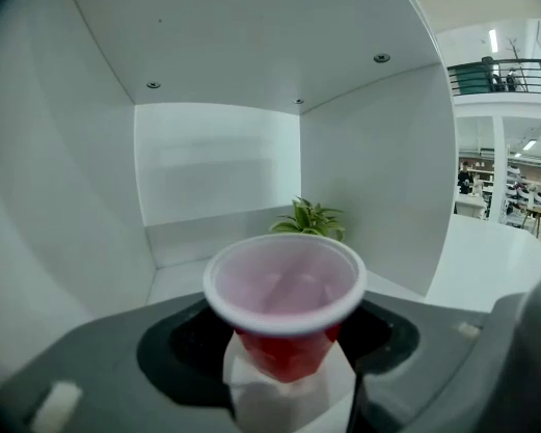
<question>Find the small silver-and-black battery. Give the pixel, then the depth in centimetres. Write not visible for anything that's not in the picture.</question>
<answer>not visible</answer>
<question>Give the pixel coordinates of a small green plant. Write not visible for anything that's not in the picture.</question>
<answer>(x=308, y=219)</answer>
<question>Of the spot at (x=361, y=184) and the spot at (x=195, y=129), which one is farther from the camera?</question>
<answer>the spot at (x=195, y=129)</answer>
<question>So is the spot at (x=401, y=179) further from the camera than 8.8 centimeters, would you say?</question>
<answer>yes</answer>
